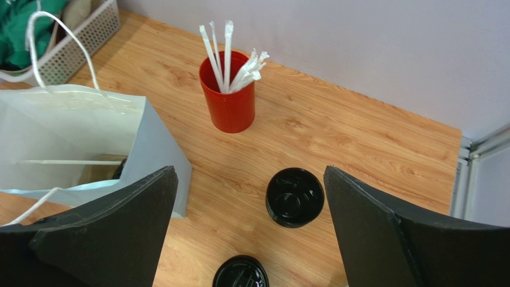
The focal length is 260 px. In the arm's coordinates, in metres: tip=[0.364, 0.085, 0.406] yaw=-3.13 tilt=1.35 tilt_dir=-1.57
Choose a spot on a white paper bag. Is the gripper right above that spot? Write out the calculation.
White paper bag: at (68, 122)
Spot straight below the gripper: (249, 243)
Offset right in the image ≈ -0.290 m
Offset up in the image ≈ 0.162 m
Image right, in the arm's axes = (cos(yaw), sin(yaw)) = (cos(-3.13), sin(-3.13)) = (-1.000, -0.012)
Image up, in the arm's axes = (-sin(yaw), cos(yaw)) = (0.012, -1.000)
Move = offset right × image right + offset up × image up = -0.290 × (-1.000, -0.012) + 0.162 × (0.012, -1.000) = (0.292, -0.159) m
Target = tip + move = (0.364, 0.085) + (0.292, -0.159) = (0.656, -0.074) m
Distance to move = √(0.292² + (-0.159)²) = 0.332 m
Lined up (within 0.02 m)? 0.332 ≥ 0.02, so no
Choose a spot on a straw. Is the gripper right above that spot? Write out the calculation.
Straw: at (202, 28)
Spot straight below the gripper: (249, 243)
Offset right in the image ≈ -0.086 m
Offset up in the image ≈ 0.341 m
Image right, in the arm's axes = (cos(yaw), sin(yaw)) = (cos(-3.13), sin(-3.13)) = (-1.000, -0.012)
Image up, in the arm's axes = (-sin(yaw), cos(yaw)) = (0.012, -1.000)
Move = offset right × image right + offset up × image up = -0.086 × (-1.000, -0.012) + 0.341 × (0.012, -1.000) = (0.090, -0.340) m
Target = tip + move = (0.364, 0.085) + (0.090, -0.340) = (0.454, -0.255) m
Distance to move = √(0.090² + (-0.340)²) = 0.352 m
Lined up (within 0.02 m)? 0.352 ≥ 0.02, so no
